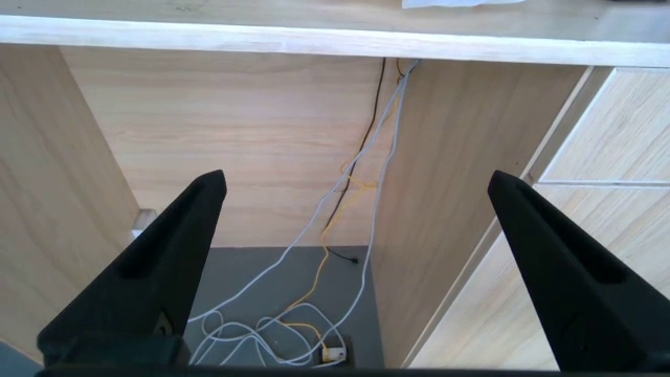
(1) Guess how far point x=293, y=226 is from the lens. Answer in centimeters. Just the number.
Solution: 116.6
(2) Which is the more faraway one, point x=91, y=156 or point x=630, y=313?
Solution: point x=91, y=156
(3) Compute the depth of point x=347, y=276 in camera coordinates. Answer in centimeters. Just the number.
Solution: 117.8
